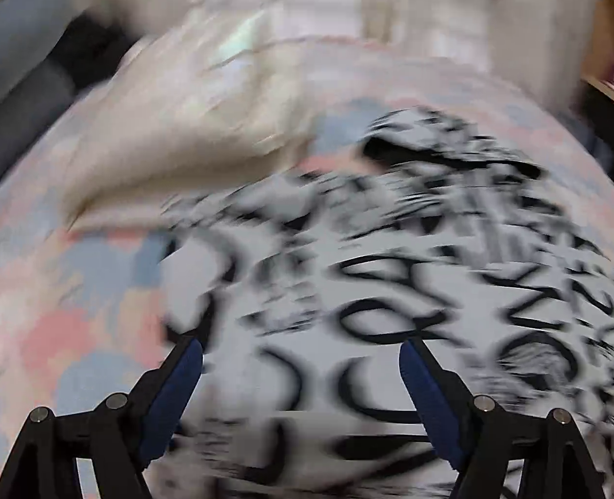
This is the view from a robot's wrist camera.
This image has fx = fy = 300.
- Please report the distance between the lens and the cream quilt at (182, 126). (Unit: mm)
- Approximately 233mm
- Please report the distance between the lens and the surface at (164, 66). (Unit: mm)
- Approximately 299mm
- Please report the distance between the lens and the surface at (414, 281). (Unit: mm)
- Approximately 251mm
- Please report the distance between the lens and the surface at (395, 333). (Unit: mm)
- Approximately 216mm
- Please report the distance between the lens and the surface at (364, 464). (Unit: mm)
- Approximately 149mm
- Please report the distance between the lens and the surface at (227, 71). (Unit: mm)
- Approximately 274mm
